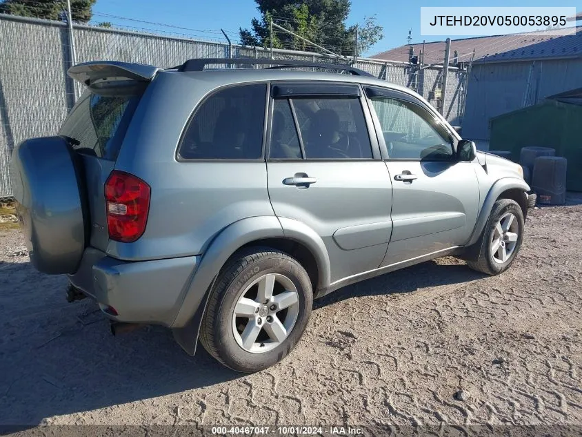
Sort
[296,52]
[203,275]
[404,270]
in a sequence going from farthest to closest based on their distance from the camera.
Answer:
[296,52] > [404,270] > [203,275]

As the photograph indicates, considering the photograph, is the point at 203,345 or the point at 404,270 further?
the point at 404,270

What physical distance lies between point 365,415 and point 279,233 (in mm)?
1165

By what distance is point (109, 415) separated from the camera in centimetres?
289

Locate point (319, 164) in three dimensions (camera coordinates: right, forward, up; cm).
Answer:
(19, 346, 36)

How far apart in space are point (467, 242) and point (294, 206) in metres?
2.11

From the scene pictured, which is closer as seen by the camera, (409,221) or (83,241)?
(83,241)

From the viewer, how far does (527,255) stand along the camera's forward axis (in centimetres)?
572

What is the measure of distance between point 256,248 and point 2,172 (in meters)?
5.71

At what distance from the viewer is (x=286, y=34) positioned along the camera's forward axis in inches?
990

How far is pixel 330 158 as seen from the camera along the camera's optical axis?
3.55 metres

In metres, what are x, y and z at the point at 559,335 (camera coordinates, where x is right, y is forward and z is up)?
(1.99, 3.79, -0.87)

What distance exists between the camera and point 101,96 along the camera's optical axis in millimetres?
3333

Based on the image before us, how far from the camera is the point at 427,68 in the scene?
1335 centimetres

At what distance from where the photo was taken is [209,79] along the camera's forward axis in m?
3.11

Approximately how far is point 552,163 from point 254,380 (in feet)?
23.6

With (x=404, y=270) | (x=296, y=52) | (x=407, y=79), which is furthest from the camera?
(x=407, y=79)

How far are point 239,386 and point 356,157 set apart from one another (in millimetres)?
1778

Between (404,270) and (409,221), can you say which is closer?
(409,221)

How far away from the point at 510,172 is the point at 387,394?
287cm

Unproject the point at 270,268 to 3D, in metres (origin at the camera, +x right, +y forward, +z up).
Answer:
(-0.13, 3.18, -0.31)

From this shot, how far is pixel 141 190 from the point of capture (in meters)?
2.72

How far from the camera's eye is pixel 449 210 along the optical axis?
14.1 ft
